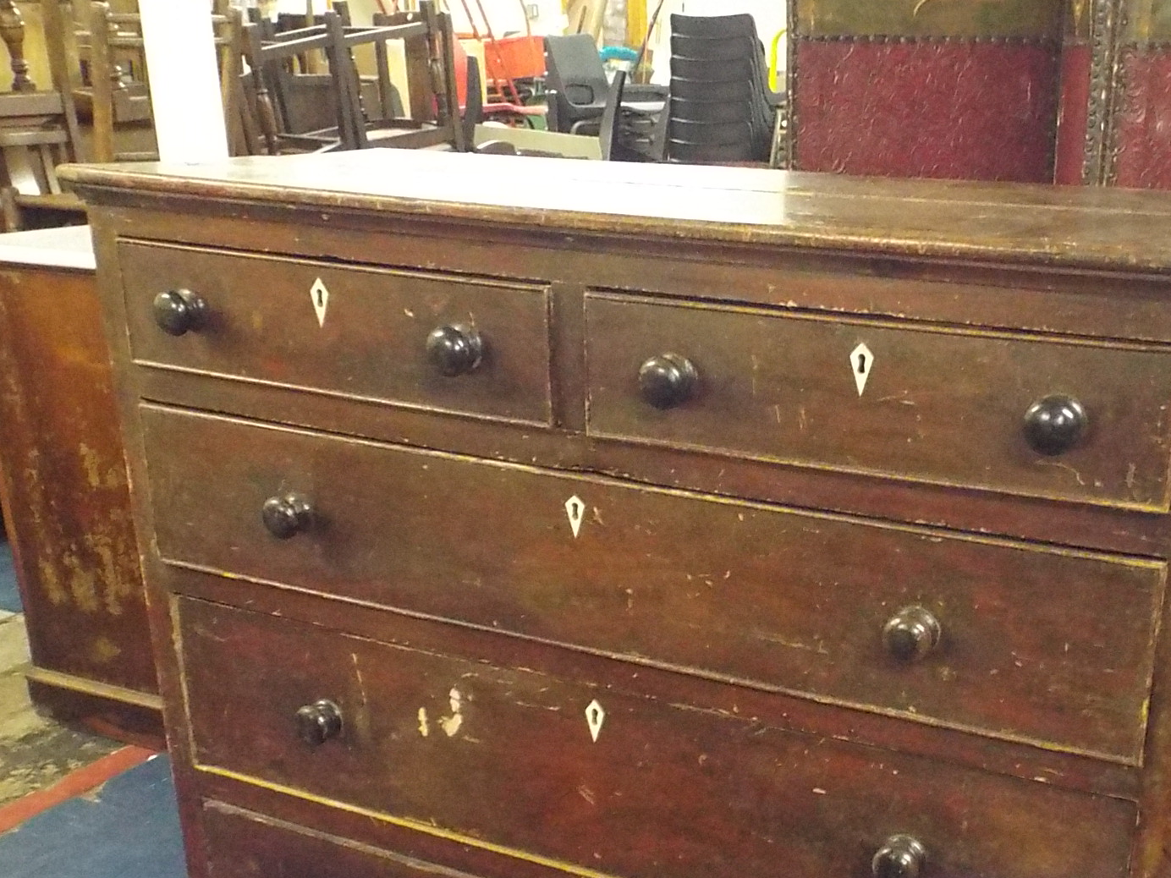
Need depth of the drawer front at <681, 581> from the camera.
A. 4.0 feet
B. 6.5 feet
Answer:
B. 6.5 feet
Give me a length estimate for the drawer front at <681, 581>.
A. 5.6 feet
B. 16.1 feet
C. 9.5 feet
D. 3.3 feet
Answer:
D. 3.3 feet
